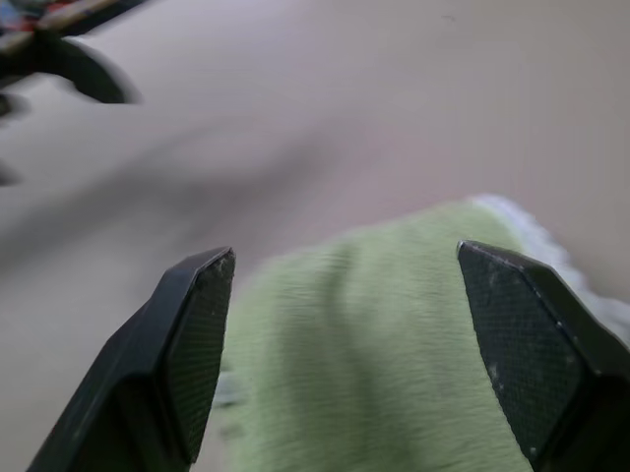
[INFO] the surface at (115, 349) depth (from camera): 61mm
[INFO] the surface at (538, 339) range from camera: 68mm
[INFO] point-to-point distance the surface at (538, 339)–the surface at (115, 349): 71mm
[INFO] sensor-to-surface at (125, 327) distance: 65mm
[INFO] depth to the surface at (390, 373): 129mm
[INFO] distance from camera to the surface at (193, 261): 85mm
